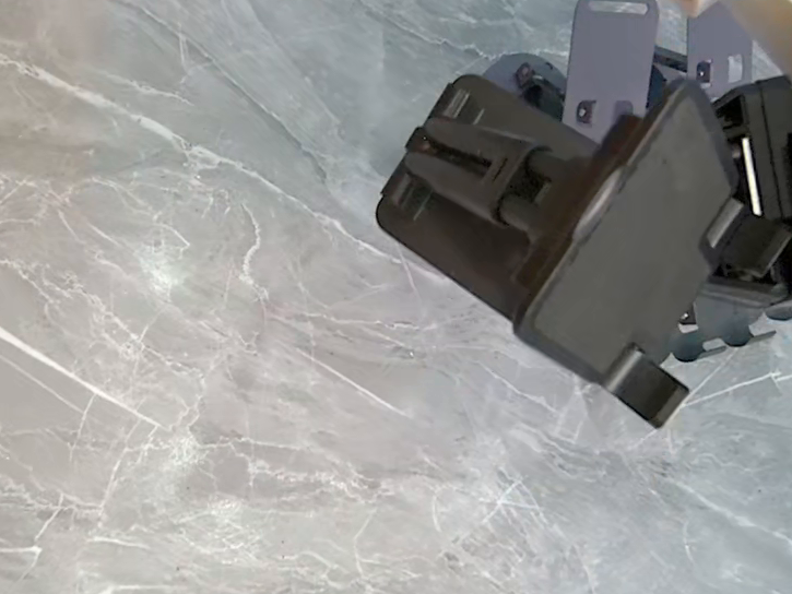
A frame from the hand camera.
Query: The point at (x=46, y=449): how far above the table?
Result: roughly 0.000 m
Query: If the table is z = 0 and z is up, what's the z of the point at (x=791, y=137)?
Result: roughly 0.196 m
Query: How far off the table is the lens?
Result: roughly 0.338 m
